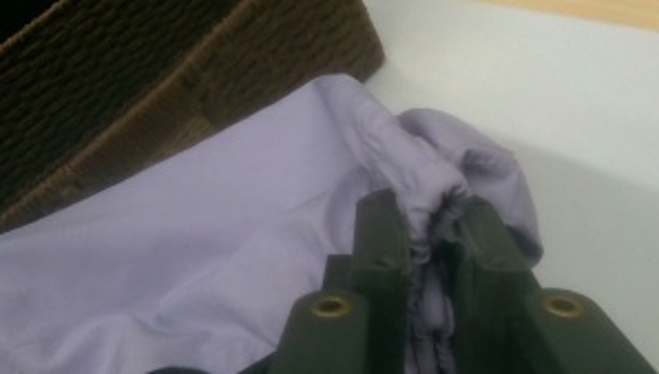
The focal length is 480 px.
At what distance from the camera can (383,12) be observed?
45.7 cm

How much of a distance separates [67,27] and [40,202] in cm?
26.8

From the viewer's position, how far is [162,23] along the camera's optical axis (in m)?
0.537

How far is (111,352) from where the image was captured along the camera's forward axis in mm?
141

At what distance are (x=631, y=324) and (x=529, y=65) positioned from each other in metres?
0.197

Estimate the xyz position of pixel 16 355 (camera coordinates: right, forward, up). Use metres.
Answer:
(-0.094, 0.153, -0.051)

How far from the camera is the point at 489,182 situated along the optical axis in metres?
0.119

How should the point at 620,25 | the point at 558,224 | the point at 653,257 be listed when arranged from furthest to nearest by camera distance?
the point at 620,25 > the point at 558,224 > the point at 653,257

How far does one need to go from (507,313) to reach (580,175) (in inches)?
9.05

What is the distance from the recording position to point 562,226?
25.6 cm

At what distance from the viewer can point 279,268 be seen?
137 mm

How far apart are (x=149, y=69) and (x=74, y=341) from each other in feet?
1.481

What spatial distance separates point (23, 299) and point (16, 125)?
0.400m

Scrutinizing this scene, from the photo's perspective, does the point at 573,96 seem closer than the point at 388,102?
Yes

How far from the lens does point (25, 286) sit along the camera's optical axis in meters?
0.169

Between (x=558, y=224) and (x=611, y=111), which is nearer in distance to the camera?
(x=558, y=224)

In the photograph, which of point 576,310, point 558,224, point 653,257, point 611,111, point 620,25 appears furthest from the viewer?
point 620,25

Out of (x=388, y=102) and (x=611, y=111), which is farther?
(x=388, y=102)

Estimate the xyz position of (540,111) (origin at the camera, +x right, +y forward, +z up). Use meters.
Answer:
(0.141, 0.309, 0.050)

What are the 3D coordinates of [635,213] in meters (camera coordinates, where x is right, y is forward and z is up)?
(0.165, 0.242, -0.014)

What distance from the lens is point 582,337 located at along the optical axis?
60 mm

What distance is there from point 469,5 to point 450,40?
4.5cm

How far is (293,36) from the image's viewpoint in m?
0.347
